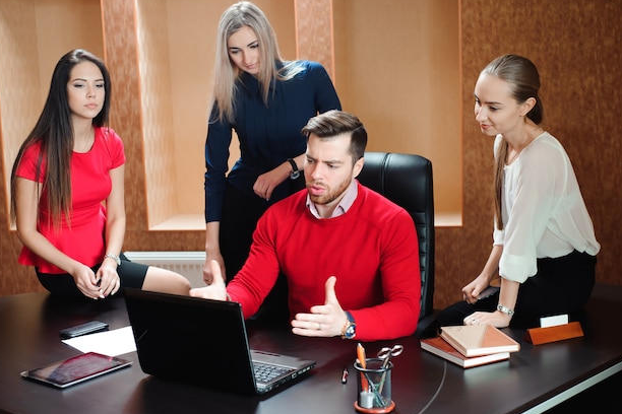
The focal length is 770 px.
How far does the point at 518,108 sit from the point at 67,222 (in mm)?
1654

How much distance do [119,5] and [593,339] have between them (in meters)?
2.96

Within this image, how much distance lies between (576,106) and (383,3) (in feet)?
3.87

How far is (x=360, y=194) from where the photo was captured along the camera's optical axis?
2.29m

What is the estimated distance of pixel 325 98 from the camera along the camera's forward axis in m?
2.87

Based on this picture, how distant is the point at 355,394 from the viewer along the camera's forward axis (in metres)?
1.64

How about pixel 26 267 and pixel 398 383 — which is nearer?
pixel 398 383

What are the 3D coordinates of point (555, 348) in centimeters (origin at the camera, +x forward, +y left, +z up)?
(192, -61, -35)

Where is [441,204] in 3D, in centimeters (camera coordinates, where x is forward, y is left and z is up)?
(416, -71, 1)

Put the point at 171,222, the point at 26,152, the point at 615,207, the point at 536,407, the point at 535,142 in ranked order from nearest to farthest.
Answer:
1. the point at 536,407
2. the point at 535,142
3. the point at 26,152
4. the point at 615,207
5. the point at 171,222

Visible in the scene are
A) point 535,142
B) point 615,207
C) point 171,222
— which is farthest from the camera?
point 171,222

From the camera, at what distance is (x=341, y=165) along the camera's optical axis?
224cm

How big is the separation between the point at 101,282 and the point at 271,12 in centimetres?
217

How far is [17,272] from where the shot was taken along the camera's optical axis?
4.35 metres

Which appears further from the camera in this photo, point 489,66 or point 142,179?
point 142,179

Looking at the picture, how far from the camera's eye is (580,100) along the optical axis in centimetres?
347

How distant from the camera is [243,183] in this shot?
292cm

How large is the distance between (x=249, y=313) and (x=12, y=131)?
2651mm

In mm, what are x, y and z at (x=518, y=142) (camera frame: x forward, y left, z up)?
(2323, -628, 195)

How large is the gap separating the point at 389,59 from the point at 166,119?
4.33 ft

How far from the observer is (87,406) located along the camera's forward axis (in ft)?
5.45

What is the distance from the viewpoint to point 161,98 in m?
4.34

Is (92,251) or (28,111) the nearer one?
(92,251)
